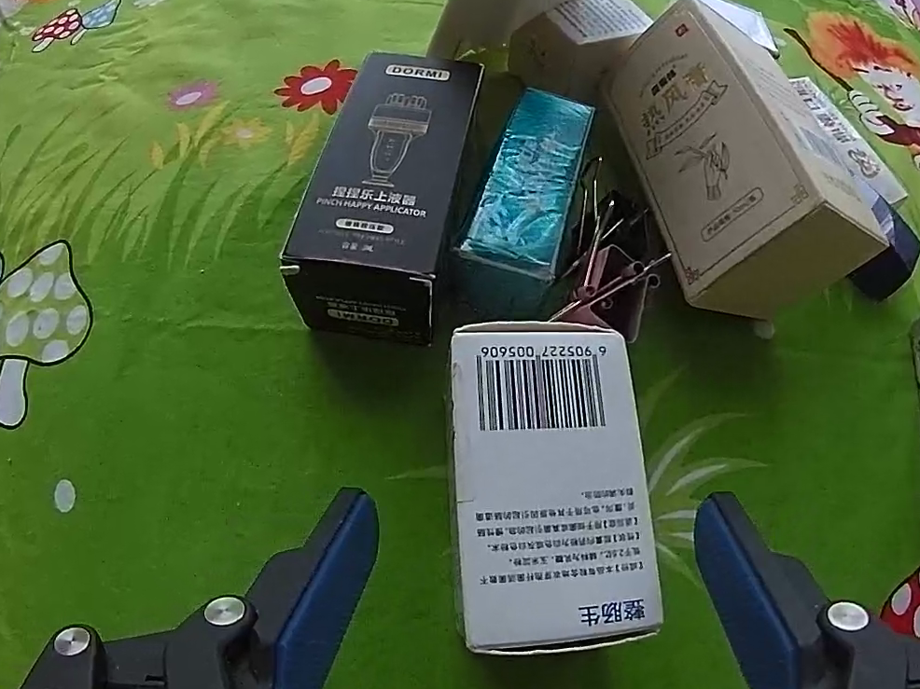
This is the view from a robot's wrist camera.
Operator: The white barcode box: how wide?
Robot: Around 4.0 cm.
